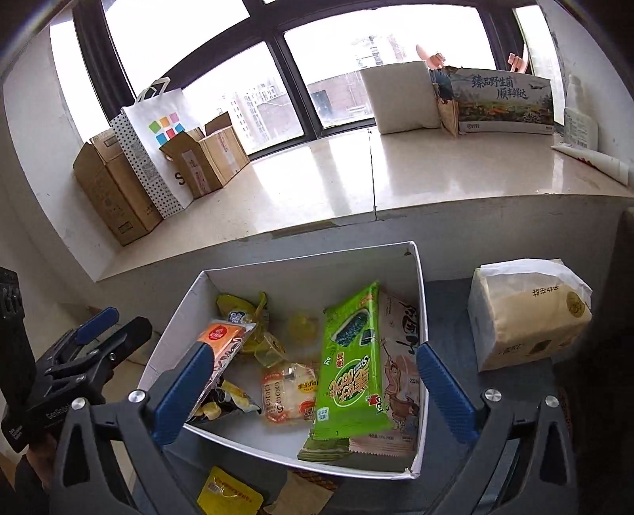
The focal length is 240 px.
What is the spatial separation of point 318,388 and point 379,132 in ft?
1.898

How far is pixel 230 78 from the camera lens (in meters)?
0.603

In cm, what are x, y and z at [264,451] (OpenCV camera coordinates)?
(-5.6, 20.7, 22.7)

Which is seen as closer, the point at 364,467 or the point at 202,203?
the point at 364,467

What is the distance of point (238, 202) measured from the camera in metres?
0.471

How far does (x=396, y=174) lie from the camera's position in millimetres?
327

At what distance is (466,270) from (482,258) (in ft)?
0.103

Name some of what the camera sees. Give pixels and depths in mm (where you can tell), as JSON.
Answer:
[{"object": "tissue pack", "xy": [526, 312]}, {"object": "green seaweed pack", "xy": [348, 372], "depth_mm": 200}, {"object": "pale packet", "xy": [400, 356], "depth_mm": 217}]

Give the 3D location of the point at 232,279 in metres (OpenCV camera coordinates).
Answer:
(-0.110, 0.007, 0.324)

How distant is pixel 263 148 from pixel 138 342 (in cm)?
82.5

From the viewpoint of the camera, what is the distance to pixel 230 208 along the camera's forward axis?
461mm

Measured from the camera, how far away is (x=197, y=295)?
31.8 cm

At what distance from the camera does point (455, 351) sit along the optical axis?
0.240 metres

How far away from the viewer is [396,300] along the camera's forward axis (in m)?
0.264

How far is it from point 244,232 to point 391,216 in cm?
21.0

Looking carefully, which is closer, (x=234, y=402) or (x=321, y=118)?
(x=234, y=402)

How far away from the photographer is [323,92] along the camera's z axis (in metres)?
0.617

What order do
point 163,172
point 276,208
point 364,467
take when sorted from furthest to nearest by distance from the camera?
point 163,172 → point 276,208 → point 364,467
